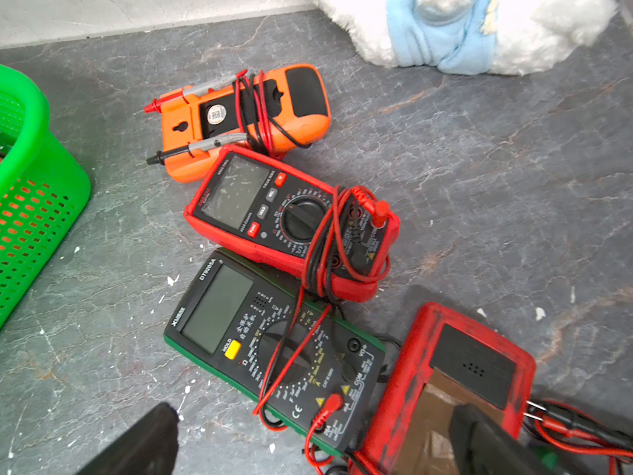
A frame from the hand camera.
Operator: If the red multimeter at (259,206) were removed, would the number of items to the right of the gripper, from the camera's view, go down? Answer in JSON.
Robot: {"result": "no"}
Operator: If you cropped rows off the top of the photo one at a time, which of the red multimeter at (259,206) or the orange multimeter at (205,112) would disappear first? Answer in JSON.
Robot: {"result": "the orange multimeter"}
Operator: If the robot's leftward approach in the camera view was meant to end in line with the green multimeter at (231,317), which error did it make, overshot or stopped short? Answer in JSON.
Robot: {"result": "stopped short"}
